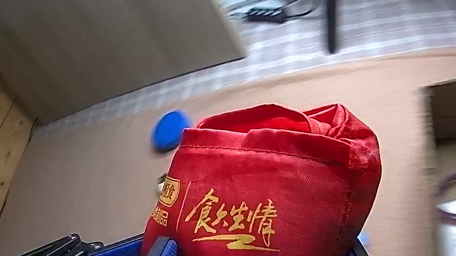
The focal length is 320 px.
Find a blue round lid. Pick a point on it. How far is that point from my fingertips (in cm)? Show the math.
Where the fingertips would meet: pixel (258, 247), depth ≈ 12.9 cm
Blue round lid: pixel (168, 131), depth ≈ 36.1 cm
Ahead = object depth − fingertip depth = 36.1 − 12.9 = 23.2 cm
Right of the fingertips ≈ -10.4 cm
Down from the fingertips ≈ -7.2 cm
Total distance = √(ahead² + right² + down²) = √(23.2² + (-10.4)² + (-7.2)²) = 26.4 cm
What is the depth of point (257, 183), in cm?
11.2
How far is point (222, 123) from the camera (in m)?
0.14
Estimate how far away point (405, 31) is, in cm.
29.3
